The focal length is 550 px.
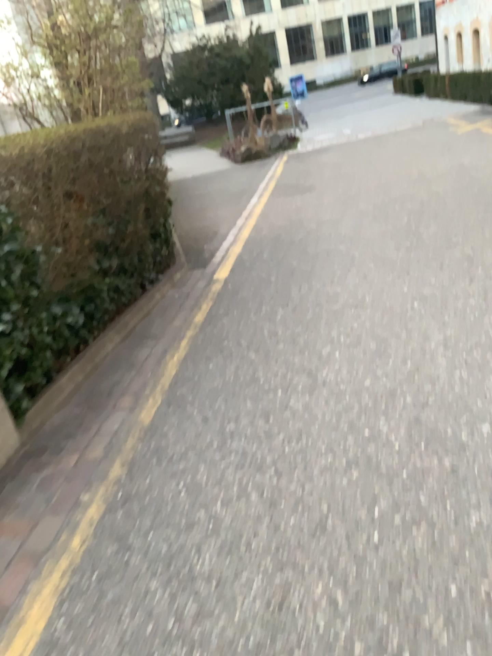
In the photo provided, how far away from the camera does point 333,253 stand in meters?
4.97

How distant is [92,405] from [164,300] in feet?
5.42

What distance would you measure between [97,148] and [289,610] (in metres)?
3.21

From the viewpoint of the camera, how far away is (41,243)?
126 inches

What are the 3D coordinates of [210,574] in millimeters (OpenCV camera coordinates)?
(-116, 846, 1840)

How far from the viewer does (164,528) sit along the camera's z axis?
2.11 m

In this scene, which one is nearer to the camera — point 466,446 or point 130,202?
point 466,446

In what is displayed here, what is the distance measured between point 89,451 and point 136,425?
0.27m

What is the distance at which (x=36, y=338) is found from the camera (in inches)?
119

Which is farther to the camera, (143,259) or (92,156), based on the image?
(143,259)

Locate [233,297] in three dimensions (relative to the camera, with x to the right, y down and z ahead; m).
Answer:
(-0.09, -0.19, 4.52)

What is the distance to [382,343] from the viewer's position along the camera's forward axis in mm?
3148

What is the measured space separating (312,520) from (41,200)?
2345mm

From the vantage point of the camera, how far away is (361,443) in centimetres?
232

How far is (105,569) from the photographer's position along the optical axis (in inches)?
78.1

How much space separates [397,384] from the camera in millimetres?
2695

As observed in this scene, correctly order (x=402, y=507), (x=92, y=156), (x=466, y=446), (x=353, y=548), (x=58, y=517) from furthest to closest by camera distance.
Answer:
1. (x=92, y=156)
2. (x=58, y=517)
3. (x=466, y=446)
4. (x=402, y=507)
5. (x=353, y=548)

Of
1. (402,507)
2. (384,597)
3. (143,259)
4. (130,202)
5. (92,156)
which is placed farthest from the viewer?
(143,259)

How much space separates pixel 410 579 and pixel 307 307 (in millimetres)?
2448

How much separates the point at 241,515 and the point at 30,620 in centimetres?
78

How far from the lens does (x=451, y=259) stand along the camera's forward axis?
4.21 meters

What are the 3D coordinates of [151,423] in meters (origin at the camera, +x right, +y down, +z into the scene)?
(-0.49, 0.54, 2.90)

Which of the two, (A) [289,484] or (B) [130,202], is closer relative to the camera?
(A) [289,484]
